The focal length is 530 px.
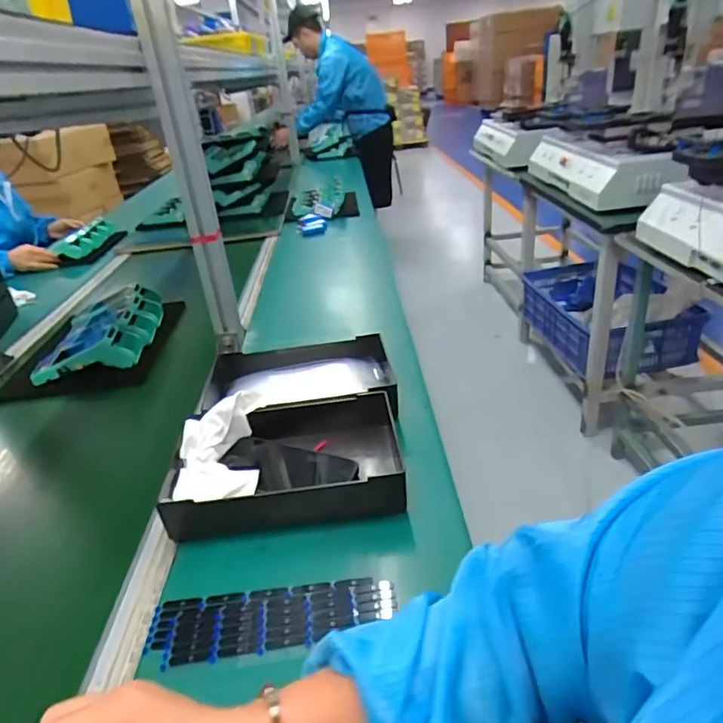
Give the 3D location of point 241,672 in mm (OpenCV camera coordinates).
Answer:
(-98, 254, 433)

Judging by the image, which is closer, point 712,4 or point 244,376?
point 244,376

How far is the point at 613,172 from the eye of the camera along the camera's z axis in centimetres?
149.0

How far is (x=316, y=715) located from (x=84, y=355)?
0.779 meters

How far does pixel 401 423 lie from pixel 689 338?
4.822 feet

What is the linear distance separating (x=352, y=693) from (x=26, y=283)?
1.743m

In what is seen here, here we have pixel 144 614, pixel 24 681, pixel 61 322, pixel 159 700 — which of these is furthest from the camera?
pixel 61 322

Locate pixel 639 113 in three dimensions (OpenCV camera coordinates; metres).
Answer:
(0.904, -0.806, 1.726)

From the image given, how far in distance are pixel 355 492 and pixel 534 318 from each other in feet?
5.665

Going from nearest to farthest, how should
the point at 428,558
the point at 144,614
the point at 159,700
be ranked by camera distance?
the point at 159,700 < the point at 144,614 < the point at 428,558

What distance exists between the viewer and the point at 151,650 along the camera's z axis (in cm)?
45.4

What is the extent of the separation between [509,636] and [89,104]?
0.899 meters

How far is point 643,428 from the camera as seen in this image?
1678 mm

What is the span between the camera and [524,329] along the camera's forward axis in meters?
2.313

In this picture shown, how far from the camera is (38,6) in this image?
0.617 m

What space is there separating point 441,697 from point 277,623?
206 mm

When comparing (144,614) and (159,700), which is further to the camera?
(144,614)

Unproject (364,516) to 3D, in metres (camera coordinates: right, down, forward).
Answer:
(0.004, 0.162, 0.554)

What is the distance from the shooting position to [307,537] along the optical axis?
1.836 ft

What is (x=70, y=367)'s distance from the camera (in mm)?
898

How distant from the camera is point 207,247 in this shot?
2.831 feet

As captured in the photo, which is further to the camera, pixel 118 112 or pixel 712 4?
pixel 712 4

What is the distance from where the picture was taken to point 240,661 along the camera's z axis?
1.439 feet
